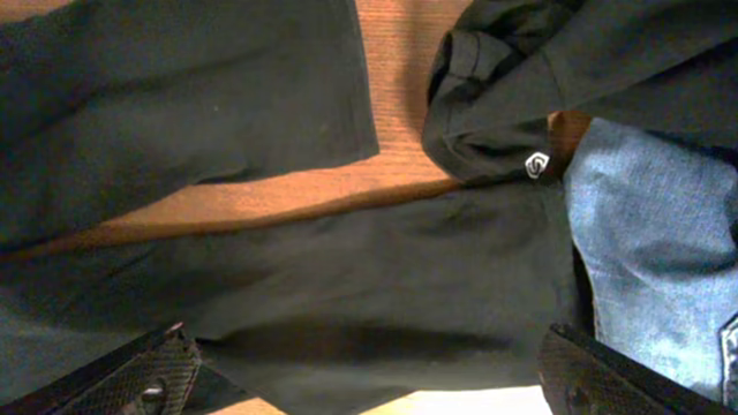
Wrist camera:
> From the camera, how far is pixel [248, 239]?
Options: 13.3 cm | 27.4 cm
27.4 cm
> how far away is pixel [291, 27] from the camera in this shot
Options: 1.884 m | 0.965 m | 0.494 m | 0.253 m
0.253 m
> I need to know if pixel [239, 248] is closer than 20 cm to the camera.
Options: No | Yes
No
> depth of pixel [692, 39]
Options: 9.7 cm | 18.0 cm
18.0 cm
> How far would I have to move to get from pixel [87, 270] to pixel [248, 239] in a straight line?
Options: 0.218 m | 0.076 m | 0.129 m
0.129 m
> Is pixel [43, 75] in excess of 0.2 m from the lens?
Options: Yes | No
Yes
